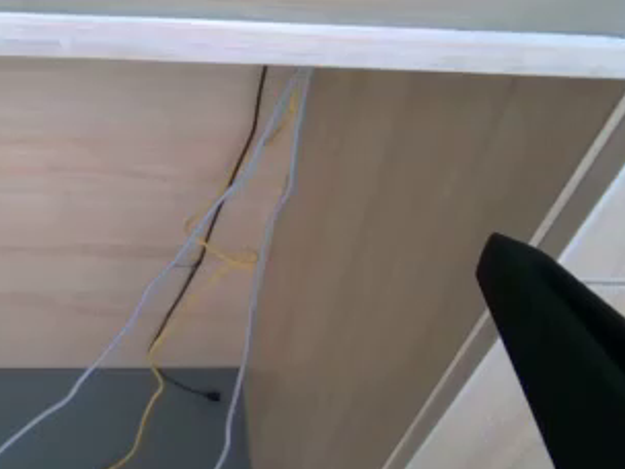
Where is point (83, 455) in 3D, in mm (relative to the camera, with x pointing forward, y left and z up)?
(1062, 383, -372)

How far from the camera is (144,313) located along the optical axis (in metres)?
1.11

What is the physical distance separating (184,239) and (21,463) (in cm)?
47.0

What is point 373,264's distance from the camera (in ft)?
2.13

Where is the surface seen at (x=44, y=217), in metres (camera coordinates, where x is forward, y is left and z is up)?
(0.929, 0.389, 0.026)

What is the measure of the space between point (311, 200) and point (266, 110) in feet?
0.41

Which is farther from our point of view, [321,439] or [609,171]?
[321,439]

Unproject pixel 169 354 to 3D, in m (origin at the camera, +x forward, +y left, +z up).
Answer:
(1.187, 0.260, -0.218)

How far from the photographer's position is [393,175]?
61.1 centimetres

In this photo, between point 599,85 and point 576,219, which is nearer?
point 599,85

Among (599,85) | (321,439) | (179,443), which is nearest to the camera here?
(599,85)

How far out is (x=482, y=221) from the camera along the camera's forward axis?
47.6cm

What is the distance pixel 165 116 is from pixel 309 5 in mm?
595

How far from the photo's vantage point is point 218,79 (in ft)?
2.76

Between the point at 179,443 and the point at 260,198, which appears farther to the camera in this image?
the point at 179,443

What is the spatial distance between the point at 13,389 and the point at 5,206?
1.251 ft

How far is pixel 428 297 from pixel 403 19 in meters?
0.28

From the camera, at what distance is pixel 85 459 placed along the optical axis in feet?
3.48

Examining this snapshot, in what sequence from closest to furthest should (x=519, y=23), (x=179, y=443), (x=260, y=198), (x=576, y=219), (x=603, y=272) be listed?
(x=519, y=23)
(x=576, y=219)
(x=603, y=272)
(x=260, y=198)
(x=179, y=443)

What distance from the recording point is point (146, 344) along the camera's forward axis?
1161 mm

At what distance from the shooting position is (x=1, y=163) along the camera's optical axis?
2.806 feet

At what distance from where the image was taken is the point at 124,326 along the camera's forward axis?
1120mm

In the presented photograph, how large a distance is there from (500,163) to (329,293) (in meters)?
0.34
